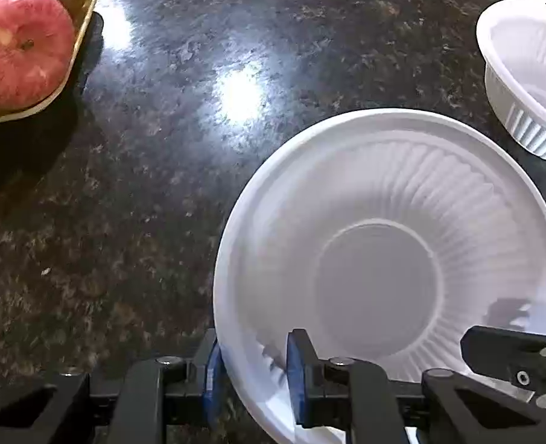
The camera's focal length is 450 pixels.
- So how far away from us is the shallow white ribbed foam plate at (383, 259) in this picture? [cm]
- ~17.4 cm
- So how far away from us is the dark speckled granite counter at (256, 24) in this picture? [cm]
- ~25.6 cm
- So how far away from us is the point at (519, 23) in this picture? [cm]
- ~21.4 cm
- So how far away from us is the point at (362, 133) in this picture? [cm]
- ~16.2 cm
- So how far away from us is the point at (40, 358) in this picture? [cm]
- ~15.9 cm
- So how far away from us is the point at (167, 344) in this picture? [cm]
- ~16.5 cm
